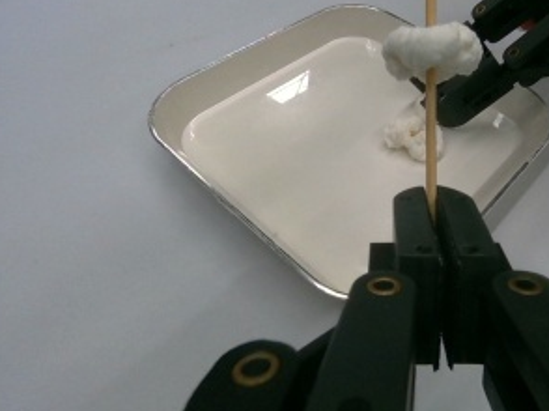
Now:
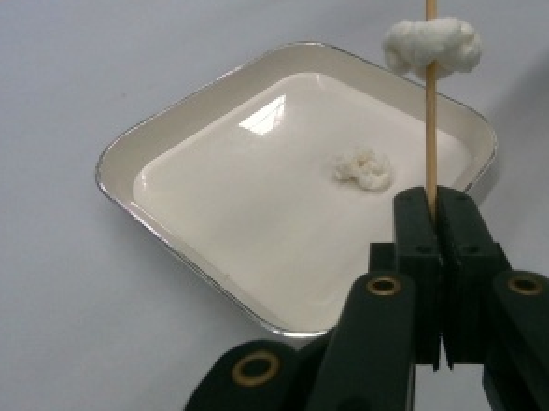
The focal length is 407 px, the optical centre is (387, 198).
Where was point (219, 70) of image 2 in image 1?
[267, 27]
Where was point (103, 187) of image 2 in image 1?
[156, 135]
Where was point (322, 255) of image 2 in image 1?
[370, 221]
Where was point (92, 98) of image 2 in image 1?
[140, 45]
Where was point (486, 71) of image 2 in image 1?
hidden
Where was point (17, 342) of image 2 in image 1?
[73, 280]
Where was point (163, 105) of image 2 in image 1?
[211, 58]
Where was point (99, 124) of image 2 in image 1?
[147, 72]
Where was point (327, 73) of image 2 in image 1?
[378, 39]
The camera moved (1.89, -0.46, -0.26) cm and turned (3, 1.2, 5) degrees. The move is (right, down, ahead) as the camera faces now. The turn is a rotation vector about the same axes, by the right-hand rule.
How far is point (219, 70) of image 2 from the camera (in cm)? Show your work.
Same point in image 1: (267, 27)
Lens distortion: small
Corrected for the turn = (267, 27) rotated by (-3, -1.2, -5) degrees = (247, 62)
Parallax in x = 247 - 219 = 28 px
Pixels from centre = 247 - 387 = -140 px
Depth = (focal length * move right - pixels from centre * move ahead) / parallax = (407 * 1.89 - (-140) * (-0.26)) / 28 = (769.23 - 36.4) / 28 = 732.83 / 28 = 26.2 cm
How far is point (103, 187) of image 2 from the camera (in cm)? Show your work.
Same point in image 1: (156, 135)
Lens distortion: small
Corrected for the turn = (156, 135) rotated by (-3, -1.2, -5) degrees = (142, 177)
Parallax in x = 142 - 103 = 39 px
Pixels from centre = 142 - 387 = -245 px
Depth = (focal length * move right - pixels from centre * move ahead) / parallax = (407 * 1.89 - (-245) * (-0.26)) / 39 = (769.23 - 63.7) / 39 = 705.53 / 39 = 18.1 cm
